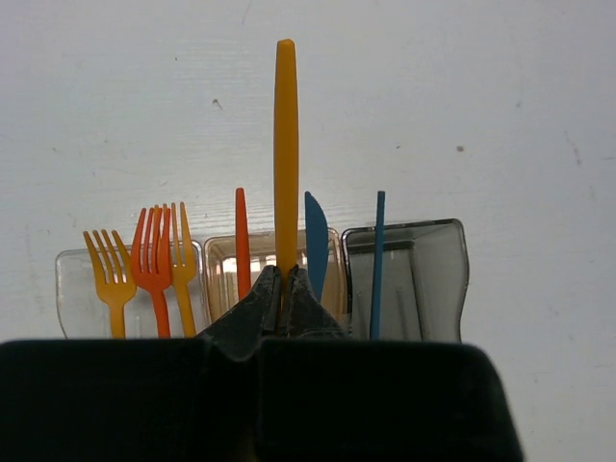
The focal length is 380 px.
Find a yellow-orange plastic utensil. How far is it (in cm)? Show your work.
Position in the image: (116, 288)
Edges: (96, 286), (132, 278)
Apparent size = sqrt((132 - 96)^2 + (286 - 278)^2) = 37 px
Physical size ≈ 2.1 cm
Depth = focal length * physical size / apparent size = 380 * 2.1 / 37 = 21.6 cm
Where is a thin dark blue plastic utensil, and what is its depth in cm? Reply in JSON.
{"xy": [318, 240], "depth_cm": 22.6}
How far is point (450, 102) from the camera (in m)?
0.32
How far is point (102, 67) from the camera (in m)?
0.29
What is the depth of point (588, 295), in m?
0.31
